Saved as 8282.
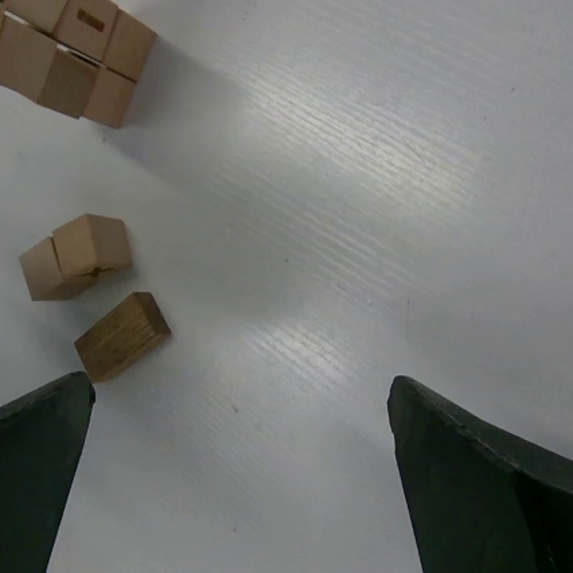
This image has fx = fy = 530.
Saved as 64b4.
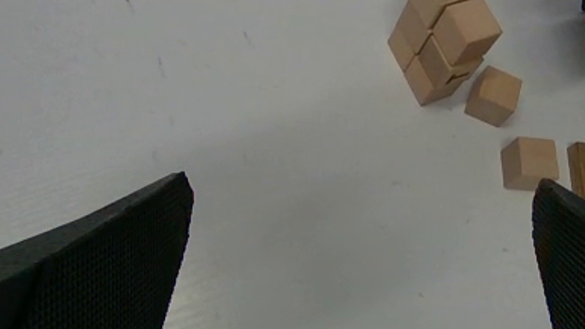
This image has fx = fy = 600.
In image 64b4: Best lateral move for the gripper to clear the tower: left.
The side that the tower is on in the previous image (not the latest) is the left.
